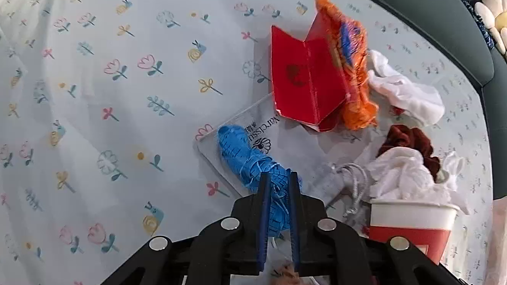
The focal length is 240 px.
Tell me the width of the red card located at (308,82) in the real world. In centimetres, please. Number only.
5.5

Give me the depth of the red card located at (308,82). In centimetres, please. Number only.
20.6

